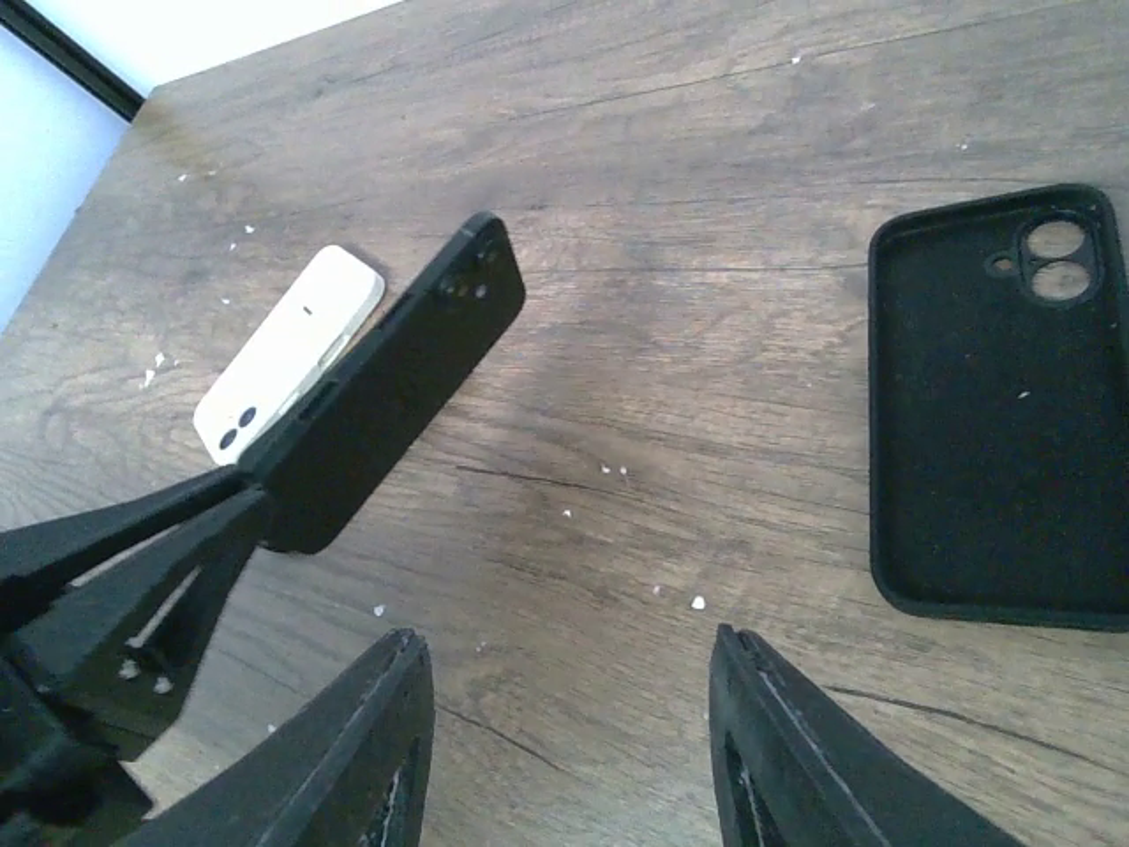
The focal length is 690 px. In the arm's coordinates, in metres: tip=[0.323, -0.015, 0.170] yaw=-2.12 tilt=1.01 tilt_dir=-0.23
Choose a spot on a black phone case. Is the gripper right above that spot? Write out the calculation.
Black phone case: at (997, 383)
Where the gripper would land: (793, 744)
Gap right in the picture ≈ 0.085 m
Gap up in the picture ≈ 0.107 m
Picture right, in the arm's axes = (cos(yaw), sin(yaw)) = (cos(-2.12), sin(-2.12)) = (-0.522, -0.853)
Picture up, in the arm's axes = (-sin(yaw), cos(yaw)) = (0.853, -0.522)
Move = gap right × picture right + gap up × picture up = 0.085 × (-0.522, -0.853) + 0.107 × (0.853, -0.522) = (0.047, -0.128) m
Target = tip + move = (0.323, -0.015) + (0.047, -0.128) = (0.370, -0.143) m
Distance to move = √(0.047² + (-0.128)²) = 0.136 m
Lined up (within 0.02 m)? 0.136 ≥ 0.02, so no
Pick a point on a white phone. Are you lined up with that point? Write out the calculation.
White phone: at (327, 304)
Where the gripper would land: (793, 744)
Gap right in the picture ≈ -0.244 m
Gap up in the picture ≈ 0.254 m
Picture right, in the arm's axes = (cos(yaw), sin(yaw)) = (cos(-2.12), sin(-2.12)) = (-0.522, -0.853)
Picture up, in the arm's axes = (-sin(yaw), cos(yaw)) = (0.853, -0.522)
Move = gap right × picture right + gap up × picture up = -0.244 × (-0.522, -0.853) + 0.254 × (0.853, -0.522) = (0.344, 0.076) m
Target = tip + move = (0.323, -0.015) + (0.344, 0.076) = (0.667, 0.061) m
Distance to move = √(0.344² + 0.076²) = 0.352 m
Lined up (within 0.02 m)? 0.352 ≥ 0.02, so no
